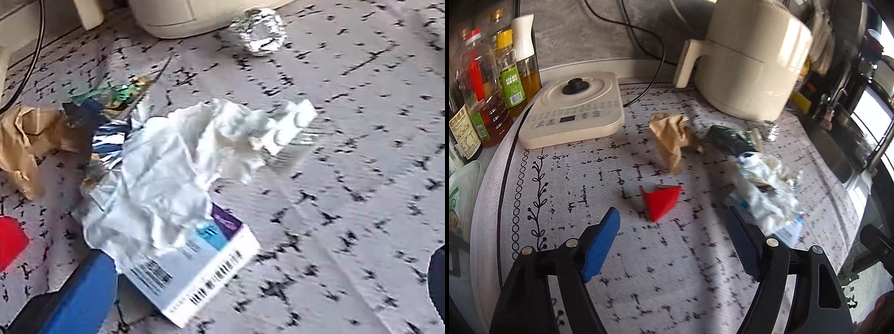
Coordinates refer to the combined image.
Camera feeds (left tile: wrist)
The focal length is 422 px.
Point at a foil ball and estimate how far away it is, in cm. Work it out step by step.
Position in the image: (259, 28)
Edges: (239, 48), (280, 15)
Size in the image = sqrt((280 - 239)^2 + (48 - 15)^2) = 53 px
Physical size ≈ 4.4 cm
Depth = focal length * physical size / size in the image = 422 * 4.4 / 53 = 35.0 cm
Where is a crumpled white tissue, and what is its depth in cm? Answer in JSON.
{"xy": [196, 162], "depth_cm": 26.8}
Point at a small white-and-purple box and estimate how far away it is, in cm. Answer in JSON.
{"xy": [201, 265], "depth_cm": 20.3}
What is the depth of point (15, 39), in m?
0.502
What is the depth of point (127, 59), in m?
0.399
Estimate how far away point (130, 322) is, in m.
0.212
